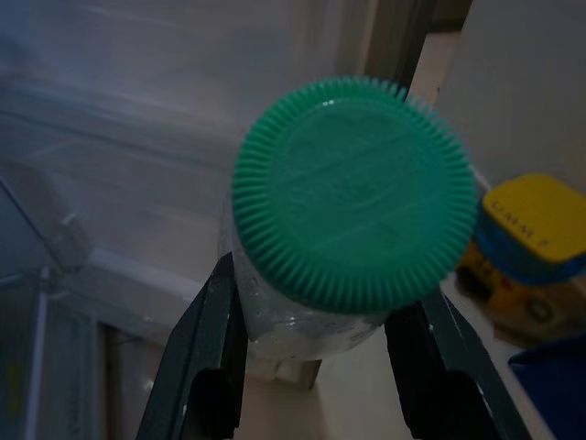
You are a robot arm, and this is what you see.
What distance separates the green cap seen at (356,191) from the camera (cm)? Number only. 6.3
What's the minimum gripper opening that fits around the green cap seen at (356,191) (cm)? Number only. 4.0
